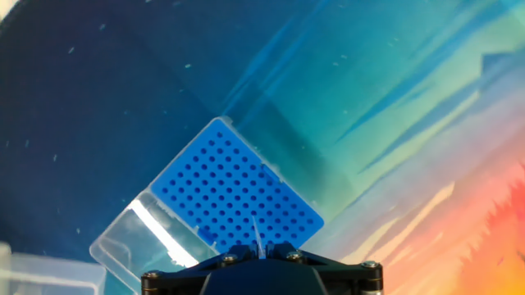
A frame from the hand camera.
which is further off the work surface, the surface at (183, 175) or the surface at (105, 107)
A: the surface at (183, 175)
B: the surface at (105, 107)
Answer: A
